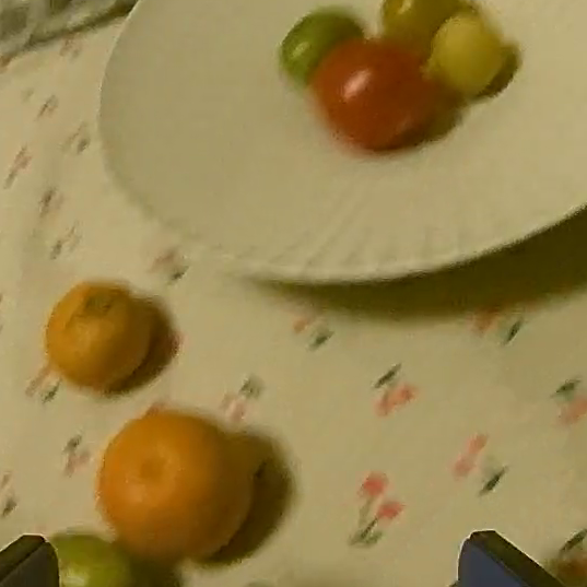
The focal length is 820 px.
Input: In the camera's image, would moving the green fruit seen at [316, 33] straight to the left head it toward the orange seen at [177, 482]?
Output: yes
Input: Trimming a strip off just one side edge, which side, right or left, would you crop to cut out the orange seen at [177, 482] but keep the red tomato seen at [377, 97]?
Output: left
